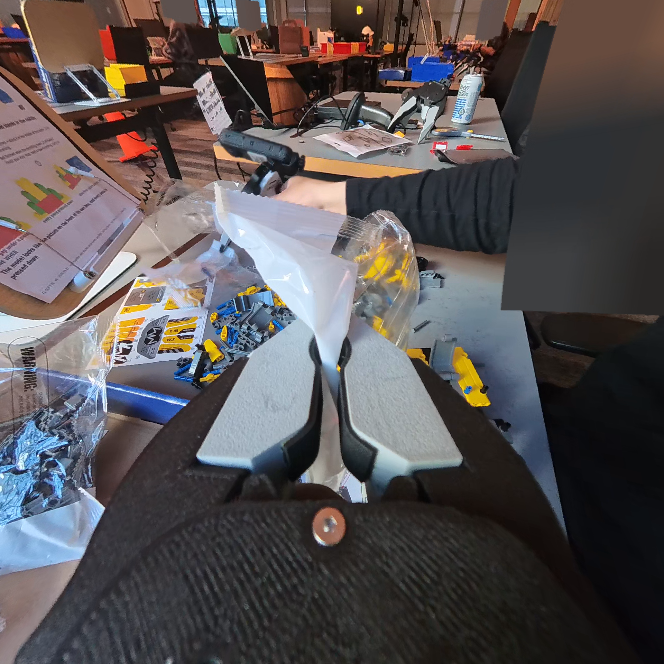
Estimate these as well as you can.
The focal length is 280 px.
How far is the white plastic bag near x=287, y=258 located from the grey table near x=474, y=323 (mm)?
370mm

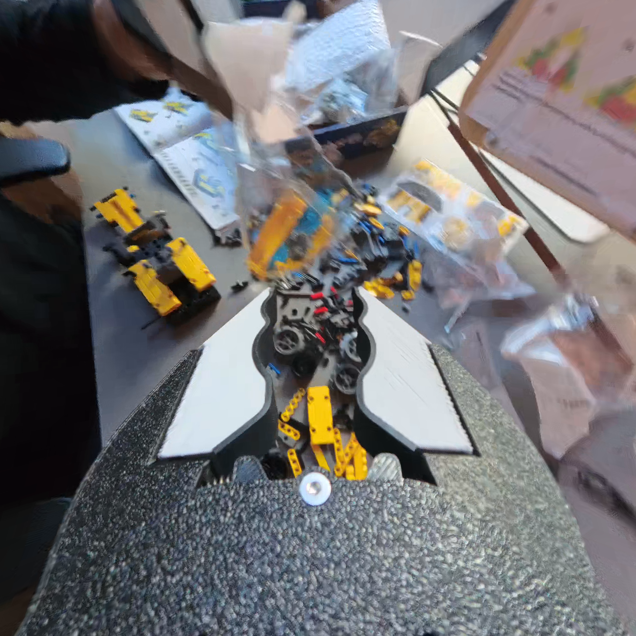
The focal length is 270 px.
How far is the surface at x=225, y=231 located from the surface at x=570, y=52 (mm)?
436mm

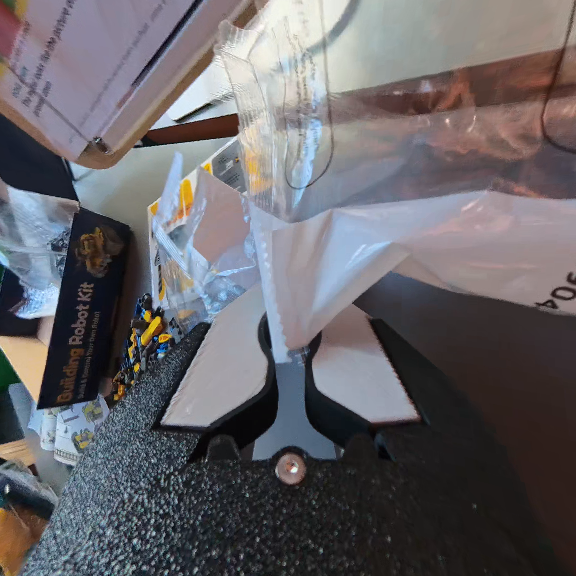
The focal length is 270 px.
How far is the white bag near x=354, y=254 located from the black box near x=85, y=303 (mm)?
349mm

